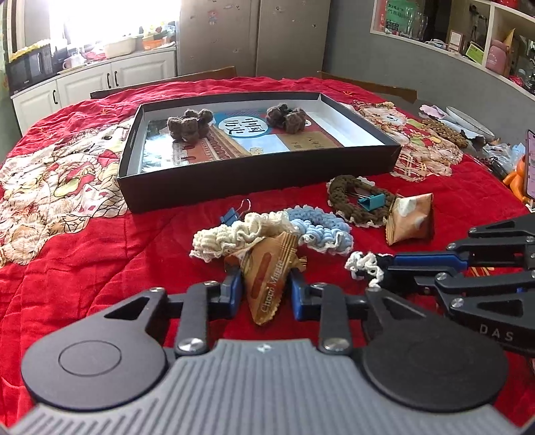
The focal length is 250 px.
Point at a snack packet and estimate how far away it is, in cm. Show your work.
Location: (266, 262)
Endpoints: (245, 289), (302, 262)
Apparent span = sqrt((302 - 245)^2 + (289 - 262)^2) = 63 px
Real span ≈ 3.6 cm
Distance = focal length * real span / apparent span = 250 * 3.6 / 63 = 14.3 cm
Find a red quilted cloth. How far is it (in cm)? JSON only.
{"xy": [82, 272], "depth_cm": 15.4}
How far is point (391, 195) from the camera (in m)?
0.234
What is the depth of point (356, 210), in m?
0.216
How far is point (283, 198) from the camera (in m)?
0.240
